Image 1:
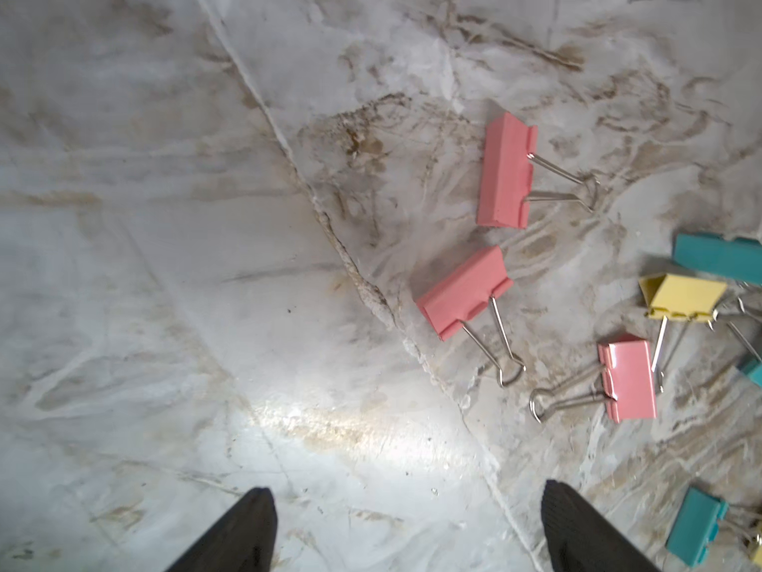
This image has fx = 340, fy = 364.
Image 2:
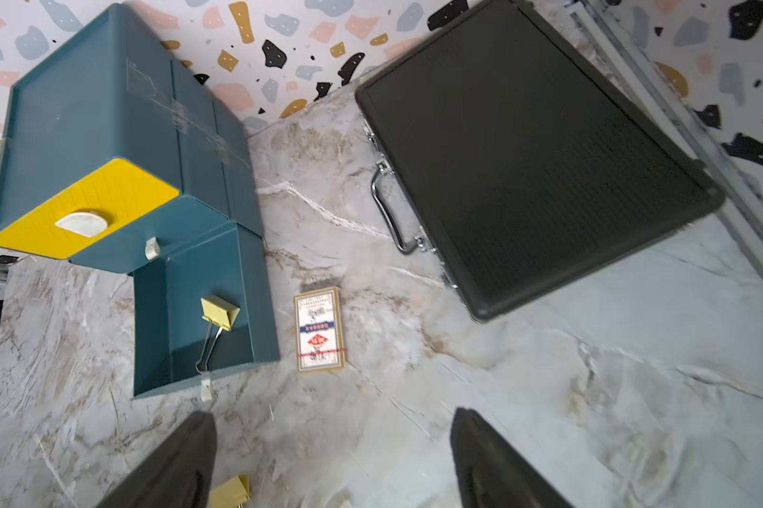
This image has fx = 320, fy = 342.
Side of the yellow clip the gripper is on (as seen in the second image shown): right
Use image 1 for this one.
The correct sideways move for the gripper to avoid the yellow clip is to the left.
